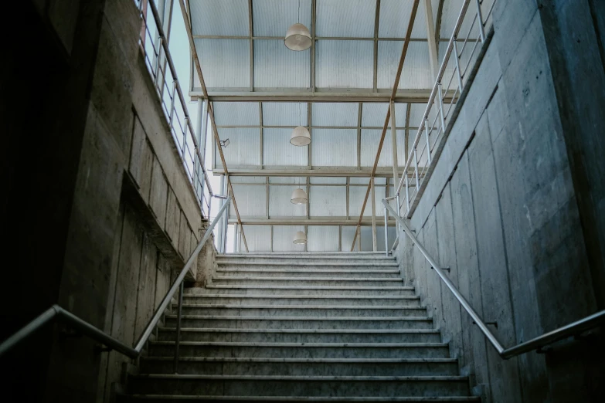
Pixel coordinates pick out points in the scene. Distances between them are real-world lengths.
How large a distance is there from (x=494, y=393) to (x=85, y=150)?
12.8 feet

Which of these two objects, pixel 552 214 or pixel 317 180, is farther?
pixel 317 180

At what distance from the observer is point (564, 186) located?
12.3 ft

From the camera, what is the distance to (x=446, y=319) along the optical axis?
22.5 ft

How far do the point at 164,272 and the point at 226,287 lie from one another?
1249 millimetres

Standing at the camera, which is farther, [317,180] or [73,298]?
[317,180]

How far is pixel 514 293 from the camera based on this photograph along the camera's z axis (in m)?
4.79

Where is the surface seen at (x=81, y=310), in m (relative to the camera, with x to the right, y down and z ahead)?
(-1.44, 0.71, 3.88)

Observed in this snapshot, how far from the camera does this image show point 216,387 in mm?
5578

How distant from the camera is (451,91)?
53.6 ft

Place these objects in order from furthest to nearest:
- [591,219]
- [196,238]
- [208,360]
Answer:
[196,238]
[208,360]
[591,219]

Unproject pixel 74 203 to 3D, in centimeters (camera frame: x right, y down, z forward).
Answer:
(-145, 1, 381)

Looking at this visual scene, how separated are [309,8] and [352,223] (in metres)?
9.55

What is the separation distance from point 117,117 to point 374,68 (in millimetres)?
13478

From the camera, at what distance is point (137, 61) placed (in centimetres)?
557

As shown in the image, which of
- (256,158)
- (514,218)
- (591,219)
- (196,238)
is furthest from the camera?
(256,158)

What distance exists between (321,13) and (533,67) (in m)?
13.6

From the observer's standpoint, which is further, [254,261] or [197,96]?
[197,96]

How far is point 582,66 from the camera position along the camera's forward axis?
12.6ft

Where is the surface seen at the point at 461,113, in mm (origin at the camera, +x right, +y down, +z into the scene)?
(1739, -958, 6523)

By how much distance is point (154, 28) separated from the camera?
32.8 ft

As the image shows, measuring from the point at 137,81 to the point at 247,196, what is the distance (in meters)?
17.8

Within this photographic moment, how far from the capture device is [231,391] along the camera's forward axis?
5559 millimetres
